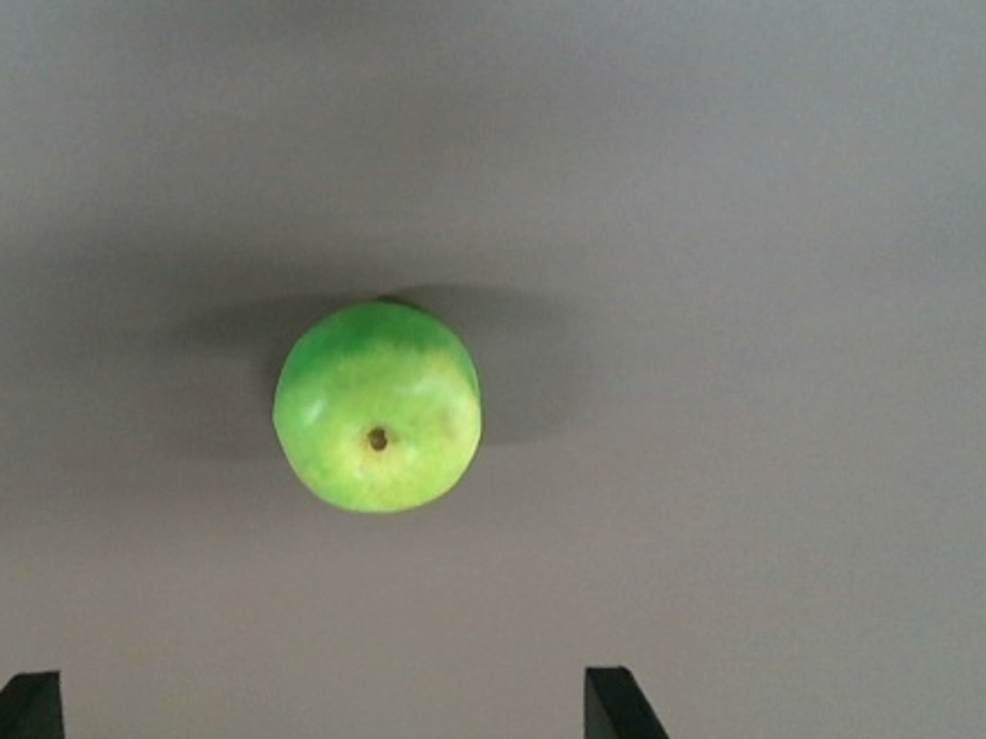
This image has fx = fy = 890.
Q: Relative to where the hand is now, is the apple left or right?
A. left B. right
A: B.
Q: Wrist camera view: which way, up or down, to aim the gripper at the apple?
A. down B. up
A: B.
